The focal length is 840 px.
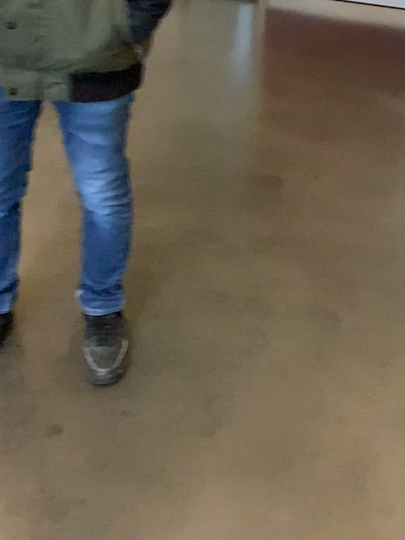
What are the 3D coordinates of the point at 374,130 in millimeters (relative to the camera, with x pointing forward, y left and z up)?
(3228, -672, 547)

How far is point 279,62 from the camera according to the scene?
3.78m

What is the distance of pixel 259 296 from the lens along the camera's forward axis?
93.3 inches

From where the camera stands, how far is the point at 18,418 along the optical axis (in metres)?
1.98

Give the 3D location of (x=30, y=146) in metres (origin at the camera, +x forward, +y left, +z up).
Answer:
(2.81, 0.58, 0.42)

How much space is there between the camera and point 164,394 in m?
2.05

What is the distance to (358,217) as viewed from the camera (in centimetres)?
272

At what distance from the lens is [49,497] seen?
180 cm

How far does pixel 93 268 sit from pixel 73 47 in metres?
0.69

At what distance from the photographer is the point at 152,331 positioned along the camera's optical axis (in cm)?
224

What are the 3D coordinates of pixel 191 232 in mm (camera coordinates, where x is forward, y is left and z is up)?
(2619, 32, 116)

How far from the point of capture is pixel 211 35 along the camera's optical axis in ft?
13.2

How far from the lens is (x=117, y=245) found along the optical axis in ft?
6.66
